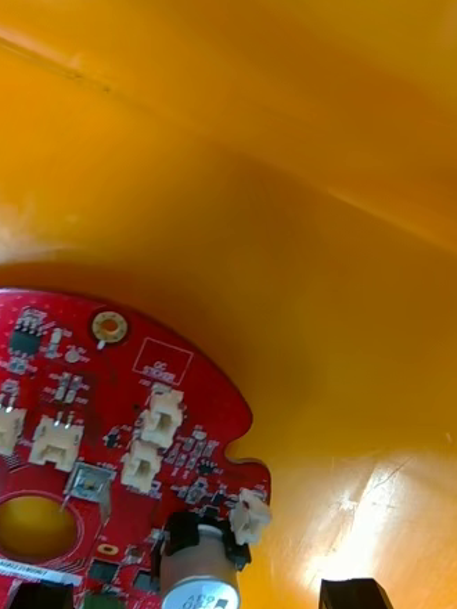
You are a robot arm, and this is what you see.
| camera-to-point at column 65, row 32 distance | 9.7 centimetres |
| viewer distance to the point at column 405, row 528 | 13.8 centimetres |
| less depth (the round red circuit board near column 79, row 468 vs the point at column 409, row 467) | the round red circuit board near column 79, row 468 |
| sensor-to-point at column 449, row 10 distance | 11.1 centimetres |
